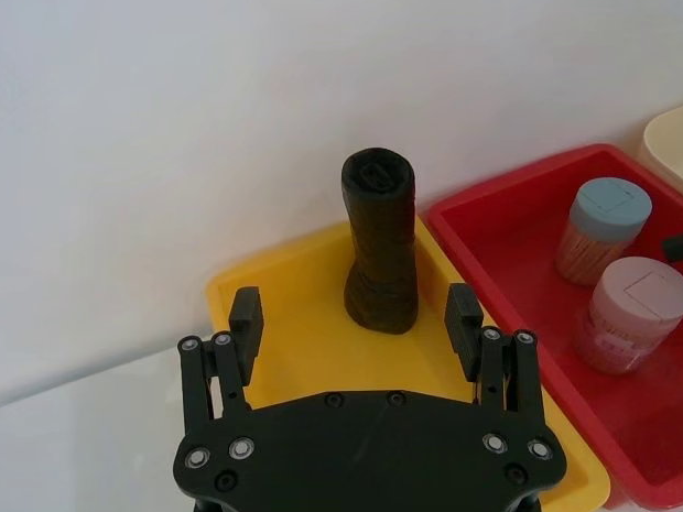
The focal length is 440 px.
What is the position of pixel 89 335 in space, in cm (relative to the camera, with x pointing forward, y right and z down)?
(37.6, -22.1, 7.0)

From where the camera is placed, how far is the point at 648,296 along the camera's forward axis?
0.269 m

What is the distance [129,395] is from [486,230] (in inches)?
13.91

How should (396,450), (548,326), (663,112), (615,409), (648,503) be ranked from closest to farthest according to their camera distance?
(396,450)
(648,503)
(615,409)
(548,326)
(663,112)

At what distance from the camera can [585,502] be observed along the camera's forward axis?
0.714 ft

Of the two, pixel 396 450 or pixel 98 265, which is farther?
pixel 98 265

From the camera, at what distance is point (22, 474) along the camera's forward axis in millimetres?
339

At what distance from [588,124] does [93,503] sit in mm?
505

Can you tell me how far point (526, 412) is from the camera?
0.423 feet

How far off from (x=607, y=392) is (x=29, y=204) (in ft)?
1.381

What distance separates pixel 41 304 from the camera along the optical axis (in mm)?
335

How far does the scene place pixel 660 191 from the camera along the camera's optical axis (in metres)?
0.340

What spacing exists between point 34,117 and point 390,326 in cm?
28.0

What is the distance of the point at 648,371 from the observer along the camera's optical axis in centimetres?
32.3

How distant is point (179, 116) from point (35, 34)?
0.077 metres

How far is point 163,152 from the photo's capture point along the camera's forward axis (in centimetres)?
27.8

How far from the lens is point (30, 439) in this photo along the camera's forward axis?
1.172ft

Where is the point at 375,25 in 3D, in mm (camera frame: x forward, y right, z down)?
(258, 20, -137)

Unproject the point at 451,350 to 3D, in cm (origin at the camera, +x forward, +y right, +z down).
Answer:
(35.5, 9.0, 7.8)

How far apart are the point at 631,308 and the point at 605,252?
79 millimetres

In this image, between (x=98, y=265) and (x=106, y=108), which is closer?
(x=106, y=108)

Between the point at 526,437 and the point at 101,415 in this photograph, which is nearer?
the point at 526,437

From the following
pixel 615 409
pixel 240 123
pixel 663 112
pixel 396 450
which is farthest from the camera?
pixel 663 112
